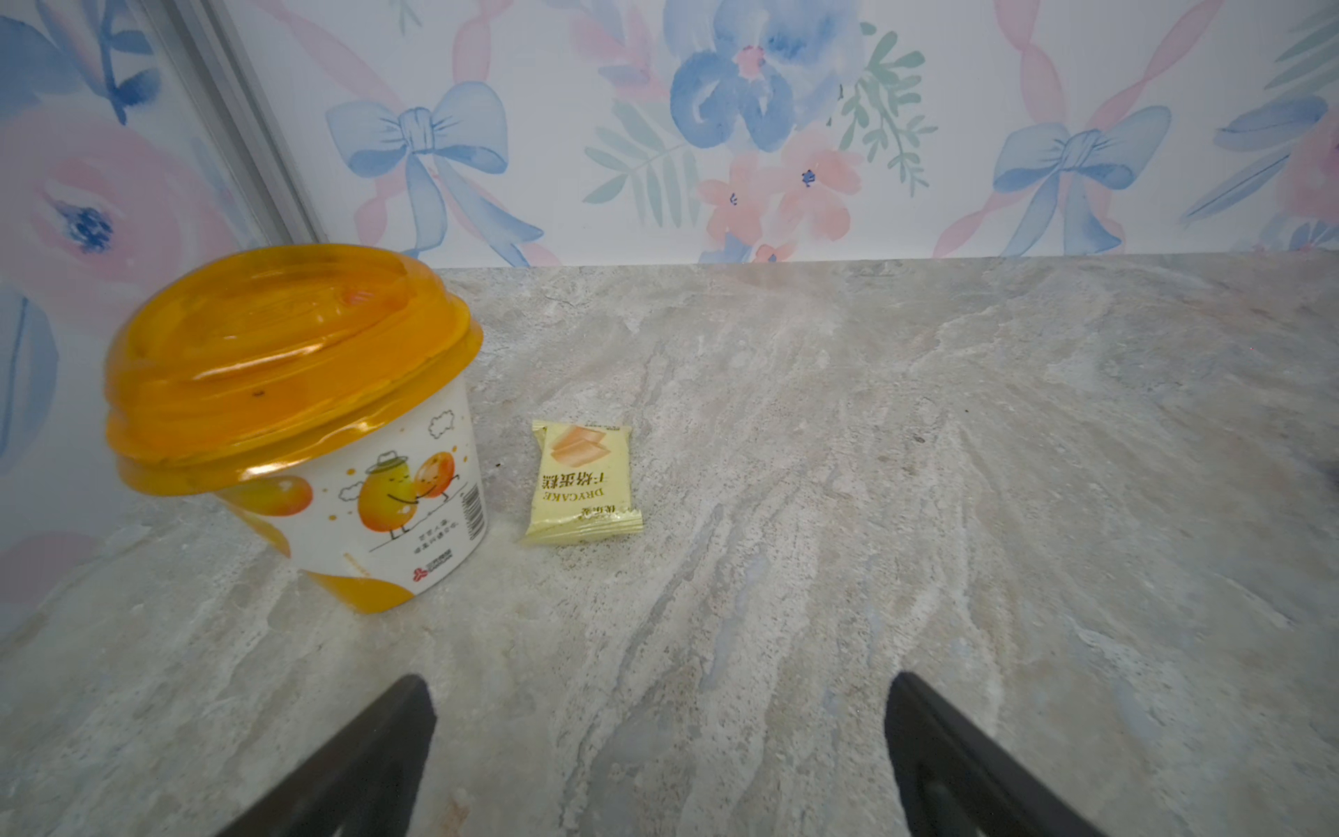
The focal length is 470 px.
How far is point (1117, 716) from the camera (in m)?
0.164
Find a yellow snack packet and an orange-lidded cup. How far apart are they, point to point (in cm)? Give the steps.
Yellow snack packet: at (583, 482), depth ~ 21.9 cm
Orange-lidded cup: at (290, 405), depth ~ 12.1 cm
Gap in the image plane ~ 6.7 cm
Depth gap = 21.9 - 12.1 = 9.8 cm
Distance = sqrt(gap in the image plane**2 + depth gap**2) = sqrt(6.7**2 + 9.8**2) = 11.9 cm
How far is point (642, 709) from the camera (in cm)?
16.8
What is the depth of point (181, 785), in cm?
15.4
